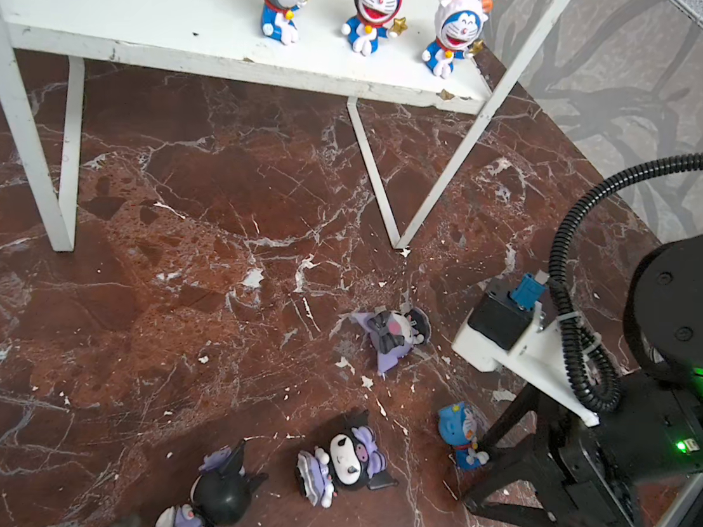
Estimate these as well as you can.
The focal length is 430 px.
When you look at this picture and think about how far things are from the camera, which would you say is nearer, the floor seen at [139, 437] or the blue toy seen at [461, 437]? the floor
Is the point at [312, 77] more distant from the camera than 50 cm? no
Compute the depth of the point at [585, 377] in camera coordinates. 23.1 cm
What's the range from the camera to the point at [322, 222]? 41.9 cm
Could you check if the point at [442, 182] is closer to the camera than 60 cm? yes
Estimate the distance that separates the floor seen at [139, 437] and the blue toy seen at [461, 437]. 23.5 cm
